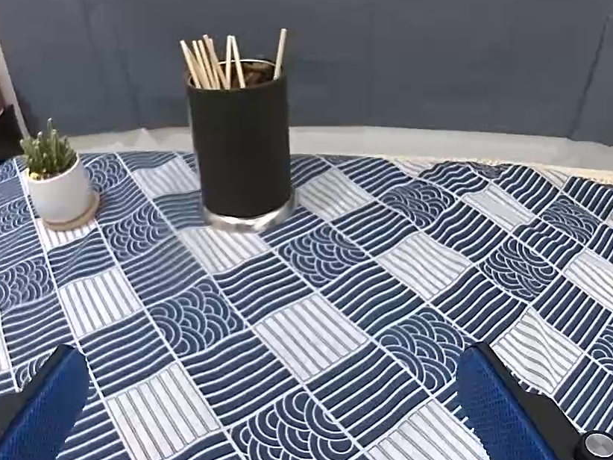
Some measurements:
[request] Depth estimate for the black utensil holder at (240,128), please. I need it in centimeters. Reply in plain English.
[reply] The depth of the black utensil holder at (240,128) is 44.3 centimeters.
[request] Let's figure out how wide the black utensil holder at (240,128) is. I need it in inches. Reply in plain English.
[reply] The width across the black utensil holder at (240,128) works out to 3.9 inches.
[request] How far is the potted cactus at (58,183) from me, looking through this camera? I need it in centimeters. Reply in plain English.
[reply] The potted cactus at (58,183) appears at a camera distance of 49.1 centimeters.
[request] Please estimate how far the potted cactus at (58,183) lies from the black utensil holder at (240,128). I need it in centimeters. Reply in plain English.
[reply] Measured in 3D, the distance from the potted cactus at (58,183) to the black utensil holder at (240,128) is 22.5 centimeters.
